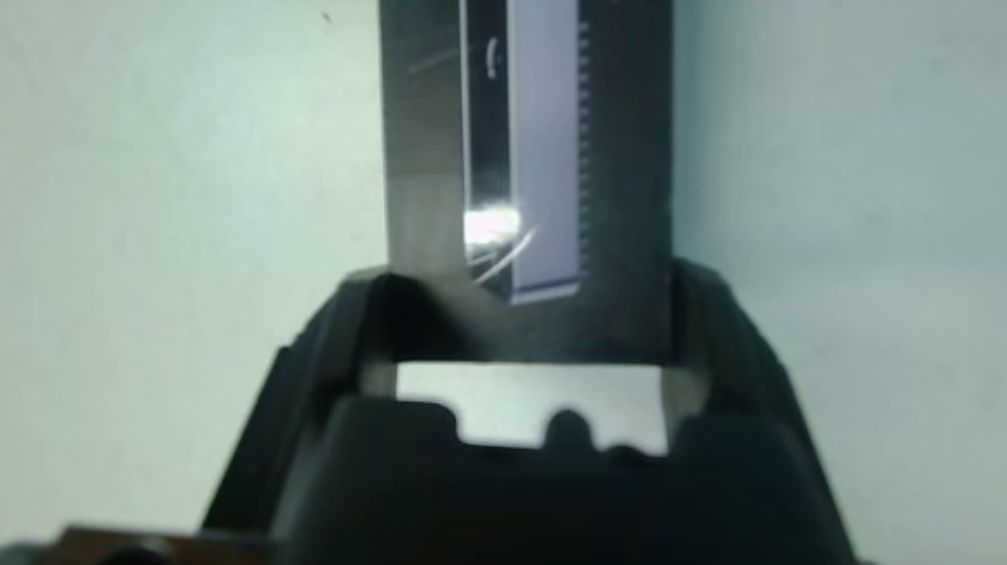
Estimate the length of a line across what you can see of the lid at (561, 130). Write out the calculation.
Real span ≈ 5.7 cm
Opposite edges: (383, 130), (672, 130)
Apparent span = 672 − 383 = 289 px
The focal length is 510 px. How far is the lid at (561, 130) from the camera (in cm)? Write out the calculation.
Distance from the camera = focal length × real span ÷ apparent span = 510 × 5.7 ÷ 289 = 10.1 cm
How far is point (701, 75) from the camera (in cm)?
13.7
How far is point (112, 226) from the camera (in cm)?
17.6
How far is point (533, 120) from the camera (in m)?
0.099
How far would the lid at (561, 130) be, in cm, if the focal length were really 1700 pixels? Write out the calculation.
Distance from the camera = focal length × real span ÷ apparent span = 1700 × 5.7 ÷ 289 = 33.5 cm
